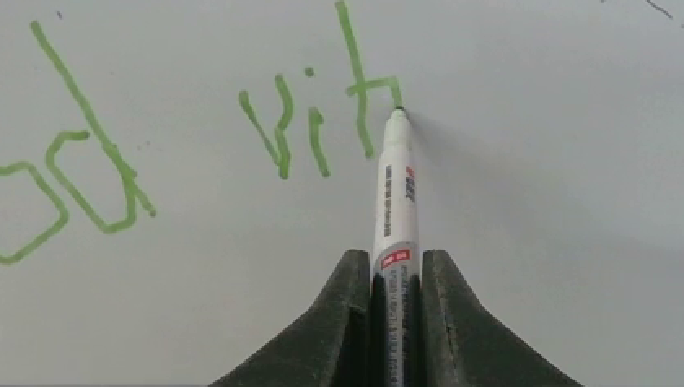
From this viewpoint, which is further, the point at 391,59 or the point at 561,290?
the point at 561,290

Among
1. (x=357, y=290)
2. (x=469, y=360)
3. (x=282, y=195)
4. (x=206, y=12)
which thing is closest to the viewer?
(x=469, y=360)

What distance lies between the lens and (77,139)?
0.754 ft

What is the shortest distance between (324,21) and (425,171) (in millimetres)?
57

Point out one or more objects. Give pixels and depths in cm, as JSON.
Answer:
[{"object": "marker", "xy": [396, 192], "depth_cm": 17.2}]

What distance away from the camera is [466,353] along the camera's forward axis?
0.089 metres

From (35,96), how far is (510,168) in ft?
0.491

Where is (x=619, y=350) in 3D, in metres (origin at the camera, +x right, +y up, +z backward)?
(0.104, -0.059, -0.257)

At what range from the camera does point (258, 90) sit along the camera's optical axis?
8.65 inches

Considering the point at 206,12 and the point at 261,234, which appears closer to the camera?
the point at 206,12

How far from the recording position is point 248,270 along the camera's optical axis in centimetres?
24.7

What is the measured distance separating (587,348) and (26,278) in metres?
0.201

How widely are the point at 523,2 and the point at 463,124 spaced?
4.1cm

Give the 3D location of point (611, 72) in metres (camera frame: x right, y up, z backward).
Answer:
(0.083, 0.038, -0.212)

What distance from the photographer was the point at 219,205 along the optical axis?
237mm

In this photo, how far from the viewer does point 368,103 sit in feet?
0.721

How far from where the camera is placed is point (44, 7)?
212mm

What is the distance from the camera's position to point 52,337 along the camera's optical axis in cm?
26.2
